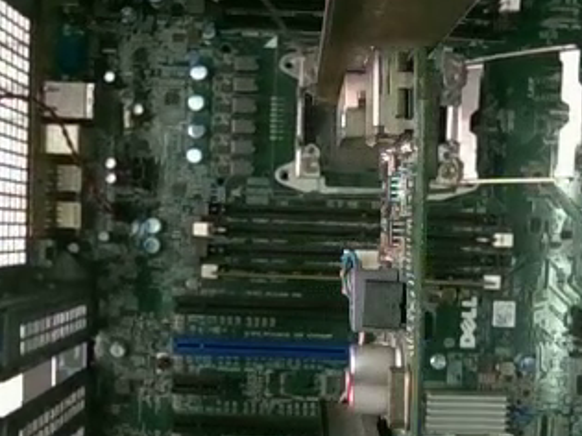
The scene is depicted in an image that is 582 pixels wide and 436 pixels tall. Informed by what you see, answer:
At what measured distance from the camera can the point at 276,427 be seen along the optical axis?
371 millimetres

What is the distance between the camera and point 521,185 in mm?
370

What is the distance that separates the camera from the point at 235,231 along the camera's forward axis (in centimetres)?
37.0

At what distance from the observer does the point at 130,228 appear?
37.6 centimetres

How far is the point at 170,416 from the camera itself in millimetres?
374

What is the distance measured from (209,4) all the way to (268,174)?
0.297ft

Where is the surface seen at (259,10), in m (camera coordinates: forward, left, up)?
(0.373, 0.015, 0.104)

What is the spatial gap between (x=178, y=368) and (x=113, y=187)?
0.10 metres

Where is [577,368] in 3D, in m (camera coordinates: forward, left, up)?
(0.367, -0.148, -0.078)

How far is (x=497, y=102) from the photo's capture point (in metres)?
0.37

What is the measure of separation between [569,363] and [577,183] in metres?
0.09

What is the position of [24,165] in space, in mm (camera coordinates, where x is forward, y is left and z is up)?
(337, 121, 24)

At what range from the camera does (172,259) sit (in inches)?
14.74

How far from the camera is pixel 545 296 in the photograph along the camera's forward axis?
0.37m

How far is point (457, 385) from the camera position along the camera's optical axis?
0.37 metres

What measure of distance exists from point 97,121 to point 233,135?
6.9 centimetres

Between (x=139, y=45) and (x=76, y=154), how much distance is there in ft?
0.22

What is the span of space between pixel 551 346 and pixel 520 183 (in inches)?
3.37
